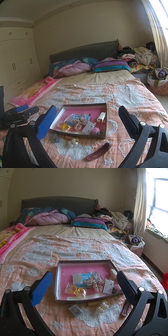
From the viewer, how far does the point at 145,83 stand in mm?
1319

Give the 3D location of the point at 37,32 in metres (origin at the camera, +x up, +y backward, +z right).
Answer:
(2.049, -2.230, -1.864)

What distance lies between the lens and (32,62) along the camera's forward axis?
2.41 m

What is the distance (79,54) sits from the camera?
2132mm

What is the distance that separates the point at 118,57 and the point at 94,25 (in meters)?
1.20

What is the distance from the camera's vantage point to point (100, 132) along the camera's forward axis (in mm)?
307

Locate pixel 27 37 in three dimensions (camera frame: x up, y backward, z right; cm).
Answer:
(174.8, -201.7, -216.3)

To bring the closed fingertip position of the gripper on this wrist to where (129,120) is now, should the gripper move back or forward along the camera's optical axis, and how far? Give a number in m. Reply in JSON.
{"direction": "back", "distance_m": 0.051}

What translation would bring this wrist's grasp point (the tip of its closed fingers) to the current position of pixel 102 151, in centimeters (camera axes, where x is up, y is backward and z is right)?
(-21.8, -8.5, 5.8)

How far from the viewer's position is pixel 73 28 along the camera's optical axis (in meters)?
2.04

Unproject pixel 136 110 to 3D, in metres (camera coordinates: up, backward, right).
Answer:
(-0.142, -0.341, 0.285)

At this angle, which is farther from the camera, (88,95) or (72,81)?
(72,81)

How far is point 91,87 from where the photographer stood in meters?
0.81

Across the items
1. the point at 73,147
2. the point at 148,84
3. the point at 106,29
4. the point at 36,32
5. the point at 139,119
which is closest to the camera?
the point at 73,147

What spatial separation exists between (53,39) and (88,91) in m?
2.49

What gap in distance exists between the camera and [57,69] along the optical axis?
1455 millimetres

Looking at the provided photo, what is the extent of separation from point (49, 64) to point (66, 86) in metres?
2.08

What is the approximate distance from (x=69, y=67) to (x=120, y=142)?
143.4 cm

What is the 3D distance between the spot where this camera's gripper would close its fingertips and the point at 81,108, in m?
0.40

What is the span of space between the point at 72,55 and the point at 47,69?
4.009 ft

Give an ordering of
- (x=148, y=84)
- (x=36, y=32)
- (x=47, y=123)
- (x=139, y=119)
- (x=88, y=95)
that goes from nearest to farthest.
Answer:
(x=47, y=123) < (x=139, y=119) < (x=88, y=95) < (x=148, y=84) < (x=36, y=32)

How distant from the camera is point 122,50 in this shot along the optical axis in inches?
62.72

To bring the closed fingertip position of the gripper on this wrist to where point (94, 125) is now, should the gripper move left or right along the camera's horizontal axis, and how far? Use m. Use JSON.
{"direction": "right", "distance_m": 0.043}

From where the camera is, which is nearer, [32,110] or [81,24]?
[32,110]

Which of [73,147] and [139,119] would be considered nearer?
[73,147]

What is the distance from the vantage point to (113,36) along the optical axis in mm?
1868

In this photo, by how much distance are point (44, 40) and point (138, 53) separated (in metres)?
2.95
